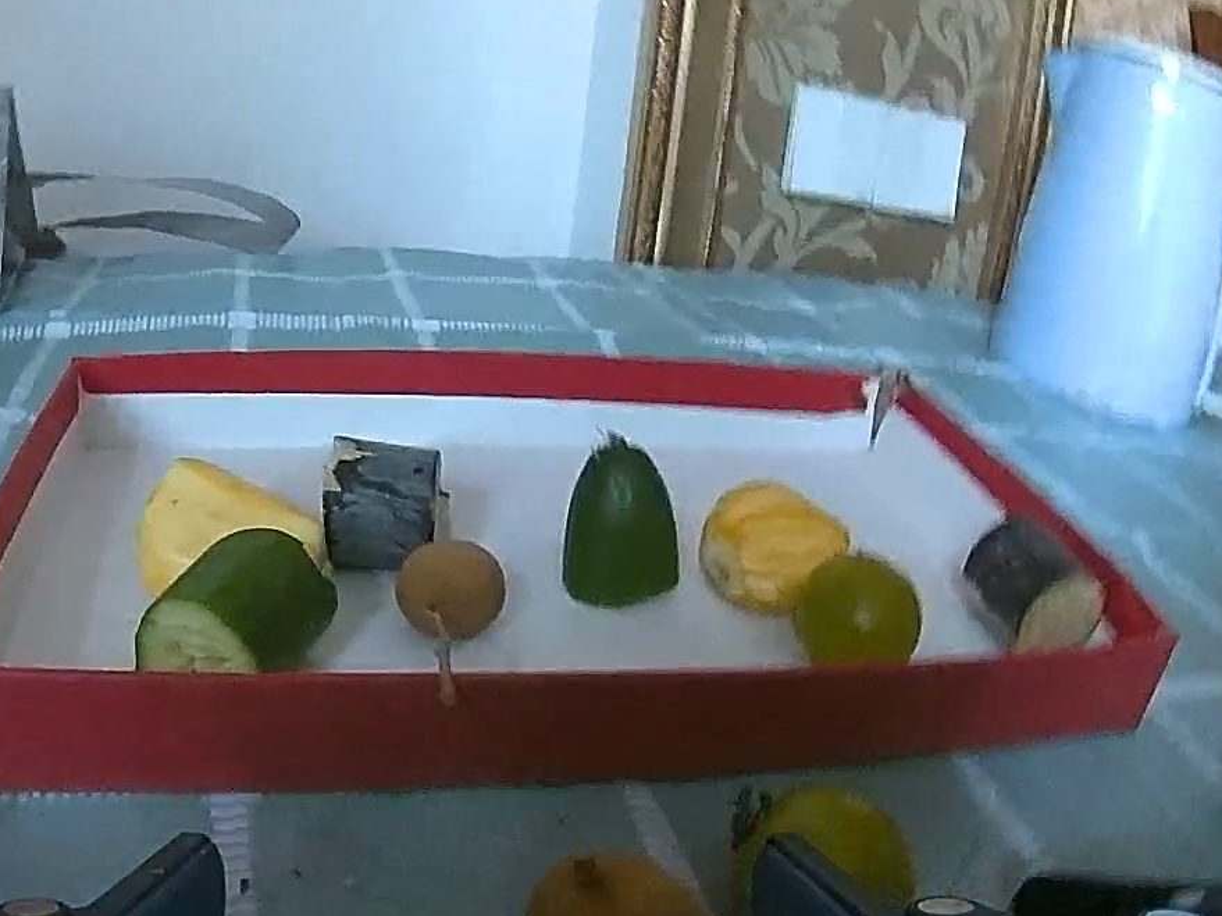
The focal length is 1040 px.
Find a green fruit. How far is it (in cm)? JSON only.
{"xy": [620, 538], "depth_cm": 28.5}
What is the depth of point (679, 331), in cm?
55.1
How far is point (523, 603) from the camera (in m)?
0.290
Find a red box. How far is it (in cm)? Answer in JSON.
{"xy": [10, 727], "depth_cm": 19.5}
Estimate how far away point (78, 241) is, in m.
0.581
